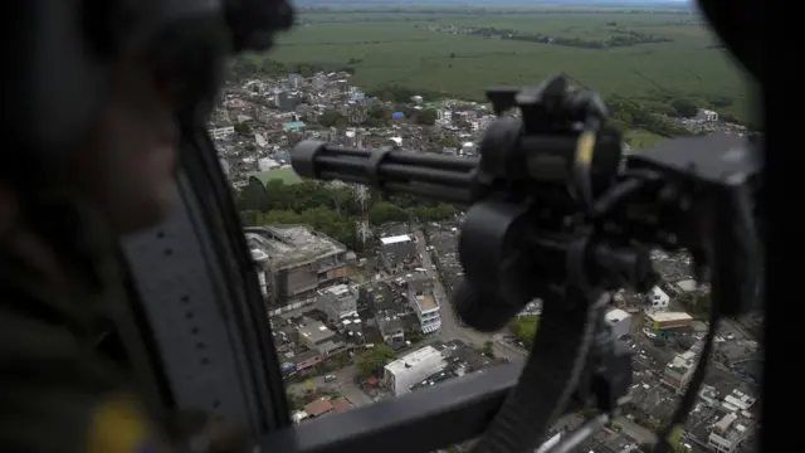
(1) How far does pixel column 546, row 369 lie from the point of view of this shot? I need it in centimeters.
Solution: 246 centimeters
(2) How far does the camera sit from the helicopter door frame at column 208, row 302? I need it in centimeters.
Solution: 284 centimeters
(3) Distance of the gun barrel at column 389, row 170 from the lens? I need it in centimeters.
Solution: 262 centimeters
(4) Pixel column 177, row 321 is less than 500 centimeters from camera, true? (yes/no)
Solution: yes
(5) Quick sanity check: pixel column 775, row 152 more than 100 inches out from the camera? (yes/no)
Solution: no
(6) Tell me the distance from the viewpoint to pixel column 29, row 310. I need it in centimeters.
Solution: 168 centimeters
